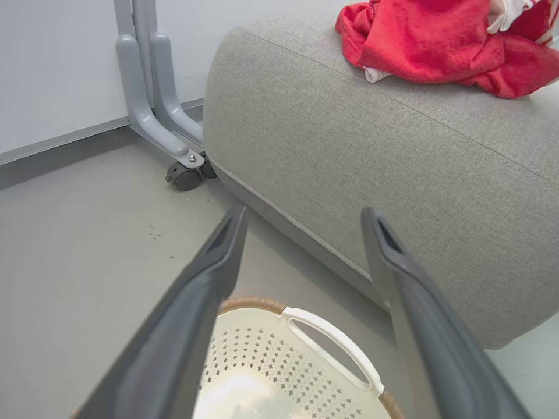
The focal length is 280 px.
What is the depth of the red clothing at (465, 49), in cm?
30.0
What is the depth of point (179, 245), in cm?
51.9
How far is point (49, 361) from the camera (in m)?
0.348
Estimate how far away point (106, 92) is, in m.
0.550
